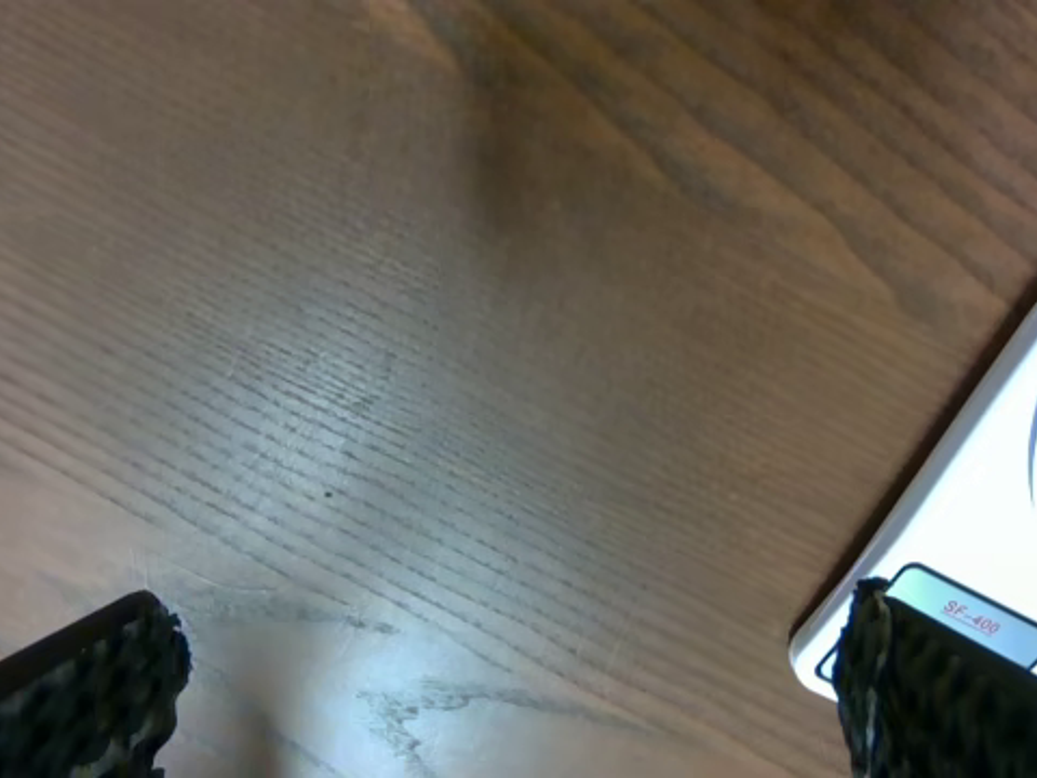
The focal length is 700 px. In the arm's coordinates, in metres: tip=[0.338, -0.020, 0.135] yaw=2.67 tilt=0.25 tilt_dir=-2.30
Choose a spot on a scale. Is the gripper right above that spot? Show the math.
Scale: pixel (1005, 550)
Where the gripper would land: (482, 398)
Gap right in the picture ~ 0.173 m
Gap up in the picture ~ -0.046 m
Picture right, in the arm's axes = (cos(yaw), sin(yaw)) = (cos(2.67), sin(2.67)) = (-0.891, 0.454)
Picture up, in the arm's axes = (-sin(yaw), cos(yaw)) = (-0.454, -0.891)
Move = gap right * picture right + gap up * picture up = 0.173 * (-0.891, 0.454) + (-0.046) * (-0.454, -0.891) = (-0.133, 0.120) m
New position = tip + move = (0.338, -0.020) + (-0.133, 0.120) = (0.205, 0.100) m
Length of the move = sqrt((-0.133)**2 + 0.120**2) = 0.179 m
Lined up (within 0.02 m)? 0.179 >= 0.02, so no
